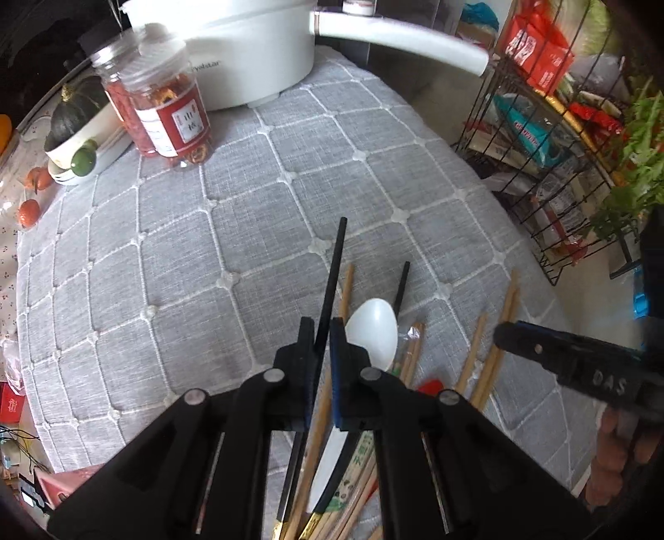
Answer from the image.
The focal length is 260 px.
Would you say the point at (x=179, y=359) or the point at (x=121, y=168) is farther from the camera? Probably the point at (x=121, y=168).
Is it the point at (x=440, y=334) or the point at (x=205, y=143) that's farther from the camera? the point at (x=205, y=143)
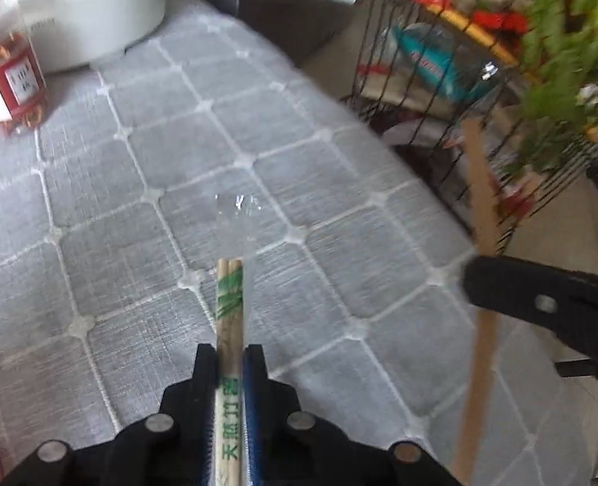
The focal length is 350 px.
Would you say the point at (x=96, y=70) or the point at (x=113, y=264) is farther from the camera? Probably the point at (x=96, y=70).
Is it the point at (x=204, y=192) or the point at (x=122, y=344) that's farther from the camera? the point at (x=204, y=192)
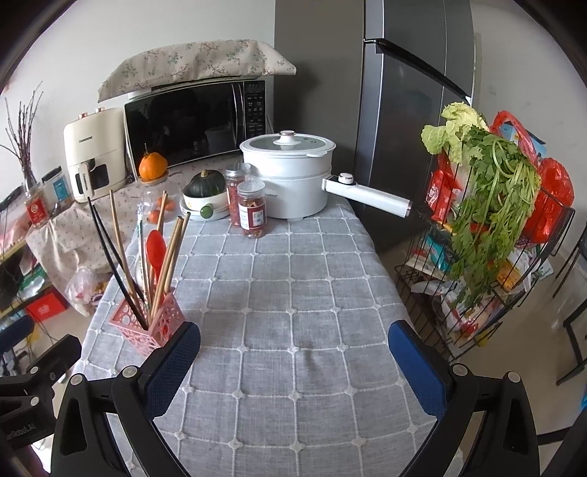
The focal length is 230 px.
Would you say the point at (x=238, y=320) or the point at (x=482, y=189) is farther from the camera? Probably the point at (x=238, y=320).
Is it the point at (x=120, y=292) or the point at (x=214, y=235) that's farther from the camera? the point at (x=214, y=235)
